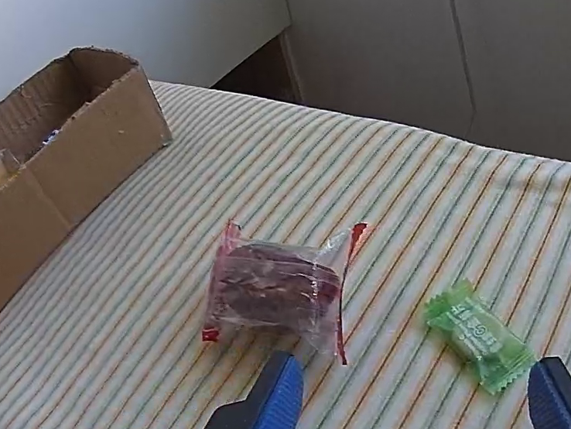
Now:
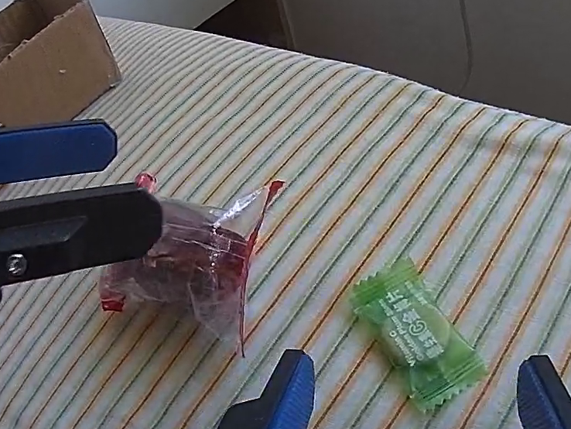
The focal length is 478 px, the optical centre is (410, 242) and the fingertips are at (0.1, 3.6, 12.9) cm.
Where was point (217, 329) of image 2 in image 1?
[316, 344]
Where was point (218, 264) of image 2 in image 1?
[318, 292]
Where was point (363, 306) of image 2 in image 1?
[434, 318]
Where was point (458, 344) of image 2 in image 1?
[512, 341]
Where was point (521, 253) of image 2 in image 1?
[552, 268]
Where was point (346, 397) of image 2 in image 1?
[429, 388]
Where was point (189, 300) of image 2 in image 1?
[294, 322]
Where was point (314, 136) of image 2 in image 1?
[369, 185]
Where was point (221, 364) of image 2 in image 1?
[320, 373]
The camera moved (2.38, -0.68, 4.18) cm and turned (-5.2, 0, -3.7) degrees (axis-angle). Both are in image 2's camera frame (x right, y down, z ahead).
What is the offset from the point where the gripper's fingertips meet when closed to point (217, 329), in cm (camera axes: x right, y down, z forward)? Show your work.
Match in image 1: (316, 344)
Lens distortion: too large to triangulate
Depth by eye ≈ 14.1 cm
Right of the camera ≈ -6.1 cm
Down from the camera ≈ 2.8 cm
Offset = (right, down, depth) - fingertips = (-6.1, 2.8, 14.1) - (0.1, 3.6, 12.9) = (-6.2, -0.8, 1.2) cm
If I closed now, would that point be between the fingertips? no
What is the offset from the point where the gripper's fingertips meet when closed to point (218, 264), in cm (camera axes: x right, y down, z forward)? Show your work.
Match in image 1: (318, 292)
Lens distortion: too large to triangulate
Depth by eye ≈ 13.4 cm
Right of the camera ≈ -5.7 cm
Down from the camera ≈ 0.7 cm
Offset = (right, down, depth) - fingertips = (-5.7, 0.7, 13.4) - (0.1, 3.6, 12.9) = (-5.8, -2.9, 0.5) cm
If I closed now, would that point be between the fingertips? no
